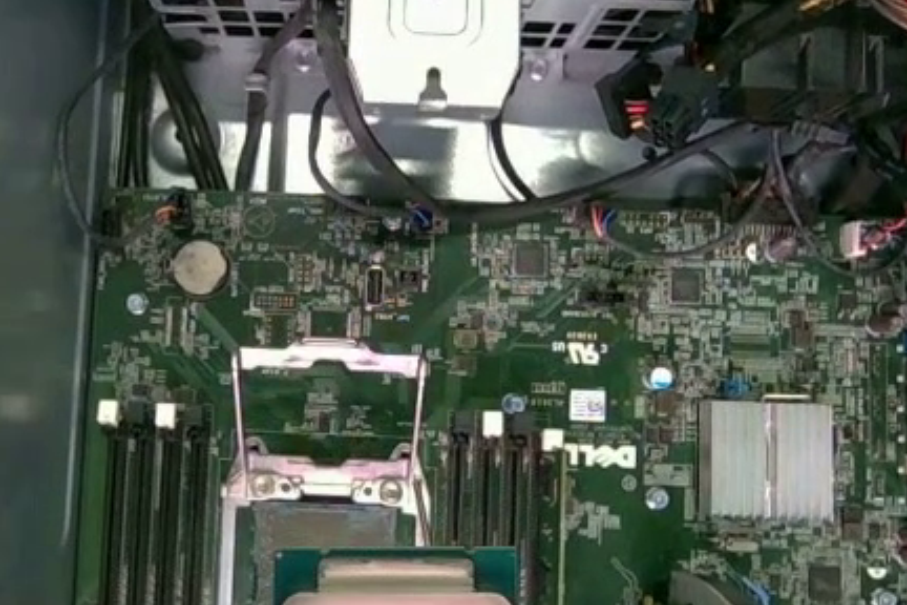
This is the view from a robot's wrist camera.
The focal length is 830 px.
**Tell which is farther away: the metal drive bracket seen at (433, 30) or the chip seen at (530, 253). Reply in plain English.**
Of the metal drive bracket seen at (433, 30) and the chip seen at (530, 253), the one farther from the camera is the chip.

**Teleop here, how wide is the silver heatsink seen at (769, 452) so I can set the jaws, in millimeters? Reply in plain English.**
The true width of the silver heatsink seen at (769, 452) is 46mm.

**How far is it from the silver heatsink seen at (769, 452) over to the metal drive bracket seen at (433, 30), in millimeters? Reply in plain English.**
The straight-line distance between the silver heatsink seen at (769, 452) and the metal drive bracket seen at (433, 30) is 190mm.

